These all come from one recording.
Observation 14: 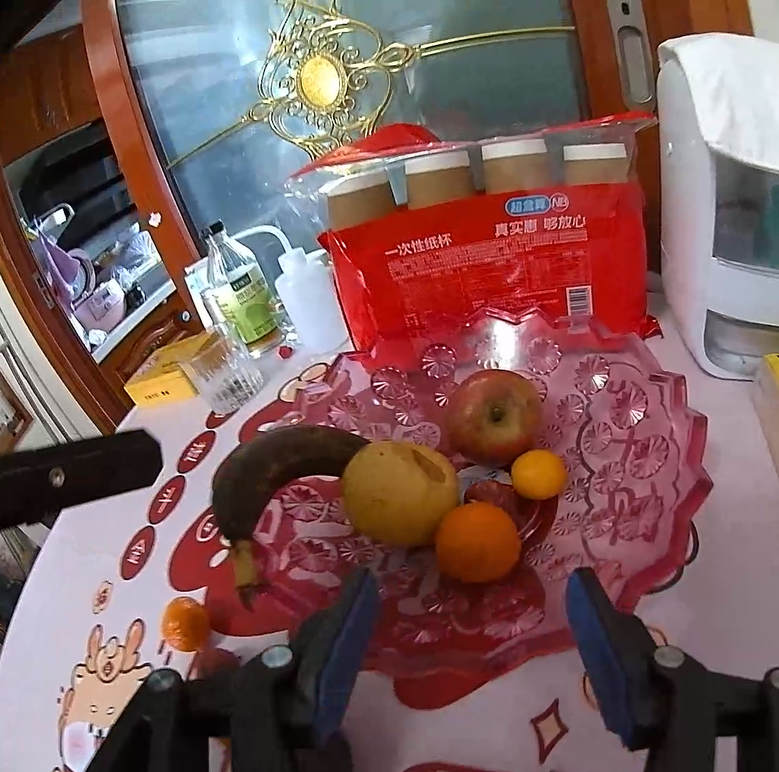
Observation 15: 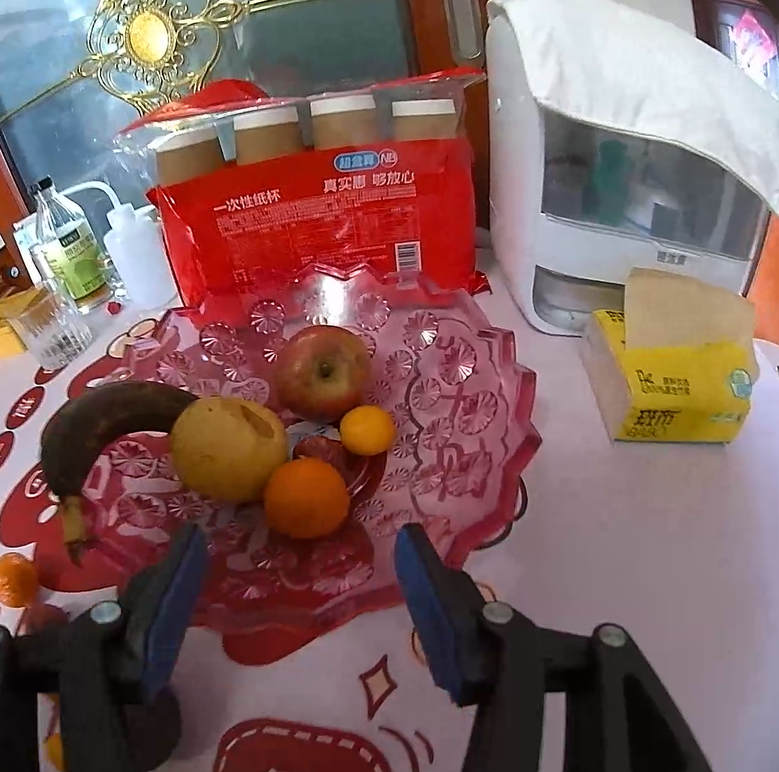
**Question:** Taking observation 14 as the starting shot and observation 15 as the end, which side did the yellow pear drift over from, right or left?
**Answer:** right

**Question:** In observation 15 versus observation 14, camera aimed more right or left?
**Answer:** right

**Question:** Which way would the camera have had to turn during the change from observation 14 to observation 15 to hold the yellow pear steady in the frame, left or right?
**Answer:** left

